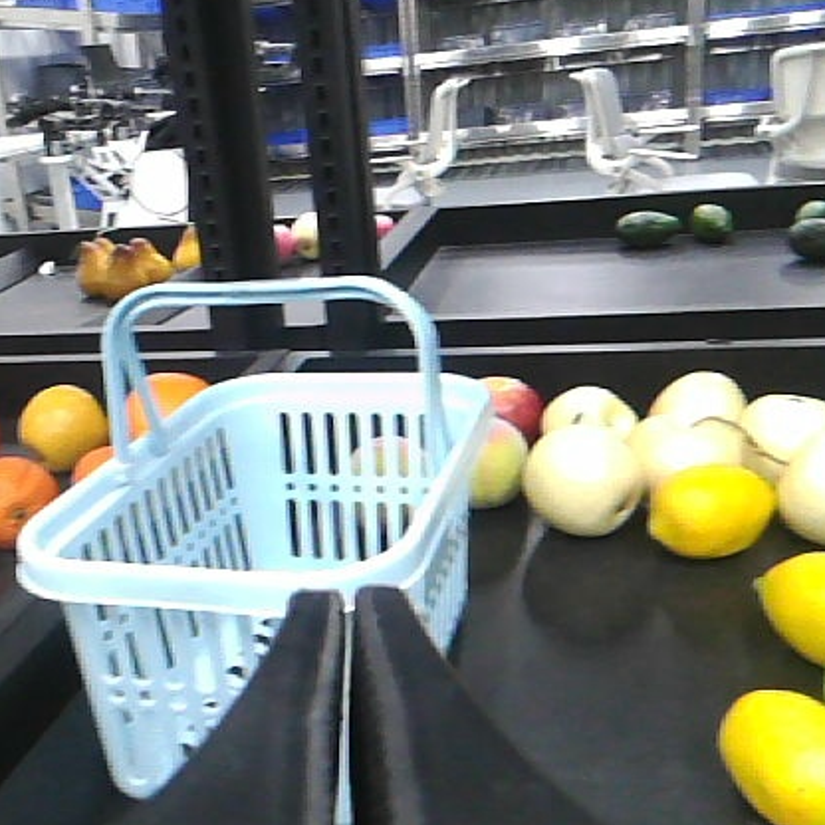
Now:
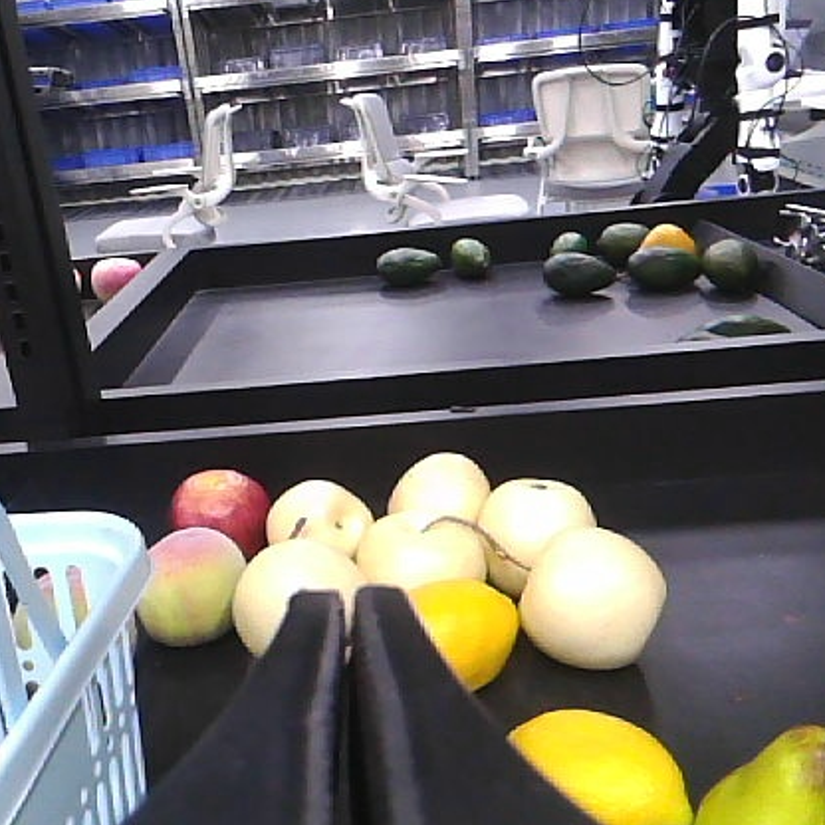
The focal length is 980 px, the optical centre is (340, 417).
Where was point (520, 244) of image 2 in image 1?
[761, 212]
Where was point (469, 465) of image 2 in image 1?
[727, 382]
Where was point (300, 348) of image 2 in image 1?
[546, 296]
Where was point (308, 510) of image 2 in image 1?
[583, 408]
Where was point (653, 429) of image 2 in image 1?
out of view
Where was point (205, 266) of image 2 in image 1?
[453, 223]
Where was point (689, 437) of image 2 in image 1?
out of view
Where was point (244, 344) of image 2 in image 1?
[494, 289]
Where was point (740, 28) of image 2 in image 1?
out of view
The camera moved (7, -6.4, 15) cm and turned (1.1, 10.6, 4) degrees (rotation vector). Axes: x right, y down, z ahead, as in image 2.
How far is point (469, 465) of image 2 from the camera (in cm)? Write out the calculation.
Match in image 1: (727, 382)
Lens distortion: small
Without the rotation = (727, 382) rotated by (-1.1, -10.6, -4) degrees = (527, 383)
Shift in y = 383 - 465 = -82 px
Pixels from centre = 383 - 417 = -34 px
Depth = (focal length × move down - pixels from centre × move ahead) / shift = (980 × (-6.4) - (-34) × 15) / (-82) = (-6272 - (-510)) / (-82) = -5762 / (-82) = 70.3 cm
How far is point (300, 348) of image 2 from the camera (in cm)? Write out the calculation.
Match in image 1: (546, 296)
Lens distortion: small
Without the rotation = (546, 296) rotated by (-1.1, -10.6, -4) degrees = (354, 310)
Shift in x = 354 - 300 = 54 px
Pixels from centre = 354 - 340 = 14 px
Depth = (focal length × move right - pixels from centre × move ahead) / shift = (980 × 7 - 14 × 15) / 54 = (6860 - 210) / 54 = 6650 / 54 = 123.1 cm
